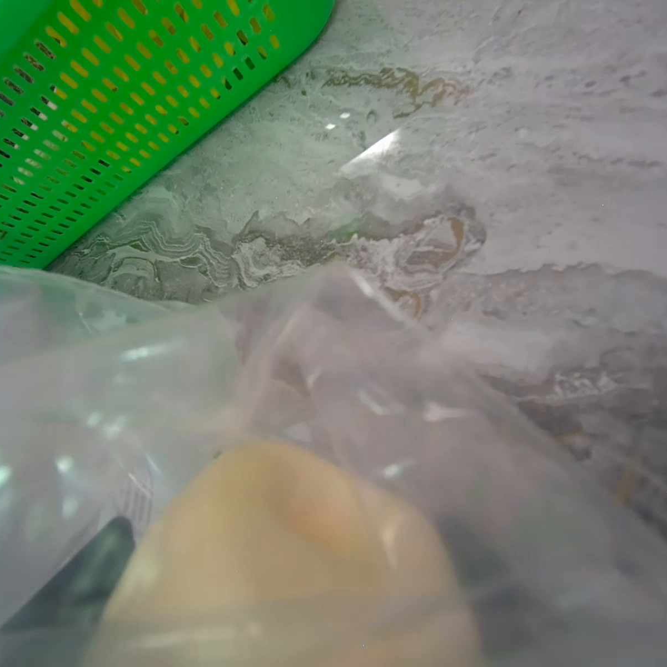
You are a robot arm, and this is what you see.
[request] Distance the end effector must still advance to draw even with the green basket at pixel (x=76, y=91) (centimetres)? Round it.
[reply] 13
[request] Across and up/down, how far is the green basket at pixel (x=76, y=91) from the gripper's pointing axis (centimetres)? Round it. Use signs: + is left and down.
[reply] [9, -10]
